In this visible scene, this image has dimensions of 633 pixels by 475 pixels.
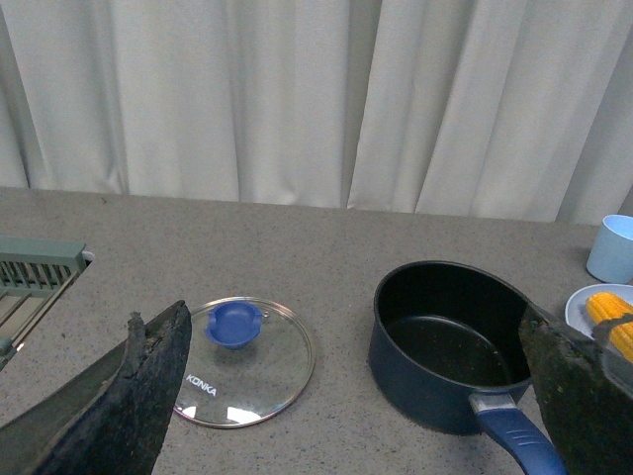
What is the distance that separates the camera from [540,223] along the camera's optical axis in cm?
72.6

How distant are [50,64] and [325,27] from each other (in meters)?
0.421

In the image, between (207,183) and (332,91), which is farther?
(207,183)

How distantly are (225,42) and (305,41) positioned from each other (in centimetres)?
11.8

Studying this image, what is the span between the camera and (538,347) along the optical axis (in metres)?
0.090

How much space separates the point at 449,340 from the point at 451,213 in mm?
330

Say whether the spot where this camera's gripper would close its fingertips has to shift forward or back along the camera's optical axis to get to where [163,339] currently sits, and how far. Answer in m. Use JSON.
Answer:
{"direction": "back", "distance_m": 0.021}

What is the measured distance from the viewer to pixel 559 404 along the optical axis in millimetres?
83

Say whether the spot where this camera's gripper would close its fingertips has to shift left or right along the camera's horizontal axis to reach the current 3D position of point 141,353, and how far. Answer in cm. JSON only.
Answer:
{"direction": "left", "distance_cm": 4.4}

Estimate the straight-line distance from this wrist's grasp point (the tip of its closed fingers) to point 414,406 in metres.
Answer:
0.302

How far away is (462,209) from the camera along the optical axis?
0.718 metres

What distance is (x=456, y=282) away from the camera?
452 mm

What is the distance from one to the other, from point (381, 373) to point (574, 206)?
1.871ft

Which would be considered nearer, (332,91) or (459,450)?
(459,450)

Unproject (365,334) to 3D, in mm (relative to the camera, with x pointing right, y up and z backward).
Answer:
(59, -108, -469)

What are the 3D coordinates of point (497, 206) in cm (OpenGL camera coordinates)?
(33.1, 6.8, -71.5)

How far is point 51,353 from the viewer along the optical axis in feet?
1.388

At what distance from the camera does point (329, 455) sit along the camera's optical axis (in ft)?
1.137

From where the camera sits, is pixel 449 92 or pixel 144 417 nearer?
pixel 144 417

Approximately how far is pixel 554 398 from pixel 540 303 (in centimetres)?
52.5

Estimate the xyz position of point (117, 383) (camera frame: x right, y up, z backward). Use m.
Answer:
(-0.035, -0.024, -0.069)

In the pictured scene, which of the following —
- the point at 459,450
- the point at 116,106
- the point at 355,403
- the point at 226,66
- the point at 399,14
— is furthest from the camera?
the point at 116,106

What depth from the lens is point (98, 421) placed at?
0.063m

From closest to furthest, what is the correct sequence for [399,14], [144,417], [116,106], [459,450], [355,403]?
[144,417] < [459,450] < [355,403] < [399,14] < [116,106]

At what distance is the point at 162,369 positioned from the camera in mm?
81

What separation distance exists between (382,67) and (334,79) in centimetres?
7.2

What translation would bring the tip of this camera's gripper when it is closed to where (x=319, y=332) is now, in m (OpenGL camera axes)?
(-0.006, -0.087, -0.367)
